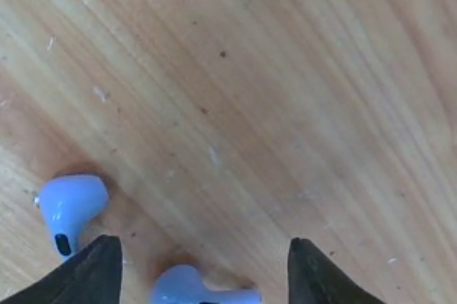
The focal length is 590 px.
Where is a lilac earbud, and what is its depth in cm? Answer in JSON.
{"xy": [70, 198], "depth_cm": 14.3}
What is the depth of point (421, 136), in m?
0.160
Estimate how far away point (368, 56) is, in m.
0.146
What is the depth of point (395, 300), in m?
0.190
